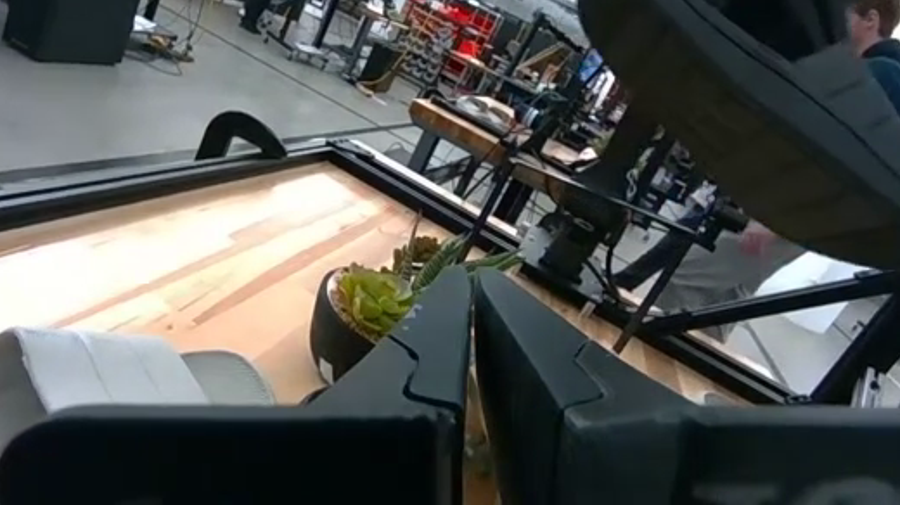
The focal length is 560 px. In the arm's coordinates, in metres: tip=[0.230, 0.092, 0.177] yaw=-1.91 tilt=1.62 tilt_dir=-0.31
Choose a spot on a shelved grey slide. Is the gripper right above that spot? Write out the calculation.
Shelved grey slide: pixel (42, 372)
Where the gripper would land: below the image
Error right in the image ≈ -0.113 m
Error up in the image ≈ 0.082 m
Image right, in the arm's axes = (cos(yaw), sin(yaw)) = (cos(-1.91), sin(-1.91)) = (-0.333, -0.943)
Image up, in the arm's axes = (-sin(yaw), cos(yaw)) = (0.943, -0.333)
Move = error right × image right + error up × image up = -0.113 × (-0.333, -0.943) + 0.082 × (0.943, -0.333) = (0.115, 0.079) m
Goal = tip + move = (0.230, 0.092) + (0.115, 0.079) = (0.345, 0.171) m
Distance to move = √(0.115² + 0.079²) = 0.140 m
Lined up (within 0.02 m)? 0.140 ≥ 0.02, so no
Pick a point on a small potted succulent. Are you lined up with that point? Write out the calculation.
Small potted succulent: pixel (366, 298)
Where the gripper would land: below the image
Error right in the image ≈ 0.000 m
Error up in the image ≈ 0.220 m
Image right, in the arm's axes = (cos(yaw), sin(yaw)) = (cos(-1.91), sin(-1.91)) = (-0.333, -0.943)
Image up, in the arm's axes = (-sin(yaw), cos(yaw)) = (0.943, -0.333)
Move = error right × image right + error up × image up = 0.000 × (-0.333, -0.943) + 0.220 × (0.943, -0.333) = (0.207, -0.073) m
Goal = tip + move = (0.230, 0.092) + (0.207, -0.073) = (0.437, 0.019) m
Distance to move = √(0.207² + (-0.073)²) = 0.219 m
Lined up (within 0.02 m)? 0.219 ≥ 0.02, so no
